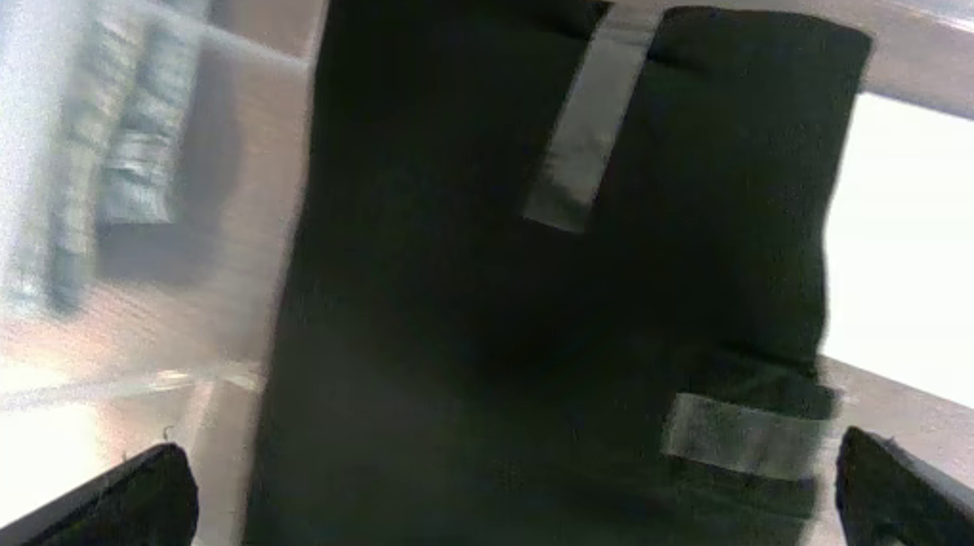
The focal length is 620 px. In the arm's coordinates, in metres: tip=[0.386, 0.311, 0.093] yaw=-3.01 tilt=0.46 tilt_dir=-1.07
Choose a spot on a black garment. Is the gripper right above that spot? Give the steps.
Black garment: pixel (495, 340)
Going straight down, the gripper lands at: (513, 425)
Error right in the picture ≈ -0.004 m
Error up in the picture ≈ 0.017 m
Picture right, in the arm's axes = (cos(yaw), sin(yaw)) = (cos(-3.01), sin(-3.01)) = (-0.991, -0.131)
Picture up, in the arm's axes = (-sin(yaw), cos(yaw)) = (0.131, -0.991)
Move = error right · picture right + error up · picture up = -0.004 · (-0.991, -0.131) + 0.017 · (0.131, -0.991) = (0.006, -0.016) m
Target = tip + move = (0.386, 0.311) + (0.006, -0.016) = (0.392, 0.295) m
Distance to move = √(0.006² + (-0.016)²) = 0.017 m
Lined up (within 0.02 m)? 0.017 < 0.02, so yes
